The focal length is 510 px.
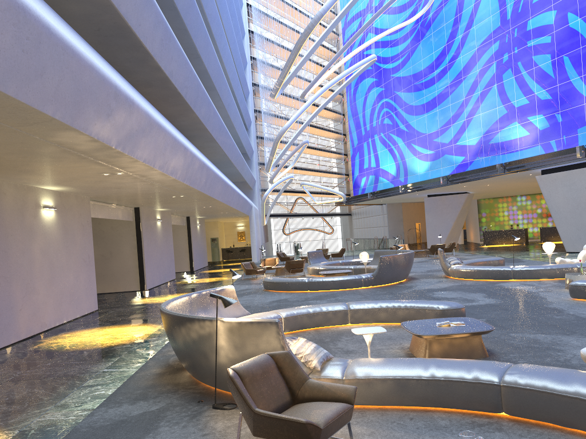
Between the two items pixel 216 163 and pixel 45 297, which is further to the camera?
pixel 216 163

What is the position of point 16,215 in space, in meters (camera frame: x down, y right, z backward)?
(-0.47, -6.05, -11.12)

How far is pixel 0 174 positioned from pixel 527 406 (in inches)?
388

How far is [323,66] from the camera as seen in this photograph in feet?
203

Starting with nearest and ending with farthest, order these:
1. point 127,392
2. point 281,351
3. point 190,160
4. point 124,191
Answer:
1. point 281,351
2. point 127,392
3. point 190,160
4. point 124,191

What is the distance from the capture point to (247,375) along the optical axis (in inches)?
174

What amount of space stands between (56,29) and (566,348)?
25.0ft

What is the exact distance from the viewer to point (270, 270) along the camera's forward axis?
2719cm

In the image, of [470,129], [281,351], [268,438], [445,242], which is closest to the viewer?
[268,438]

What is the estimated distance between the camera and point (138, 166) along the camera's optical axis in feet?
33.4

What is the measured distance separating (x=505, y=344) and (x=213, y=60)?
54.7 ft

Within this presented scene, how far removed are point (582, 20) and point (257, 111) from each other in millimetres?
31646

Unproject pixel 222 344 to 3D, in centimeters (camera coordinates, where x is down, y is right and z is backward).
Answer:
(122, -80, -574)

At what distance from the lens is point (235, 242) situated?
159 ft

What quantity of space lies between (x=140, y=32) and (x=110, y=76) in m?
3.41

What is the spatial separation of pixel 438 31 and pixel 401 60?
4.74 metres

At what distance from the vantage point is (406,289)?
15006 millimetres

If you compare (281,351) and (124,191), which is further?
(124,191)

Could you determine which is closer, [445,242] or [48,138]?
[48,138]

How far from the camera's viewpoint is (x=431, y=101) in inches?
1343

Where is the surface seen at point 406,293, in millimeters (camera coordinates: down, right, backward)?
(1581, 3147, -14122)

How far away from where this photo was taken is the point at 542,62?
81.9 feet

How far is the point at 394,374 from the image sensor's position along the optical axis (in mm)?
5201
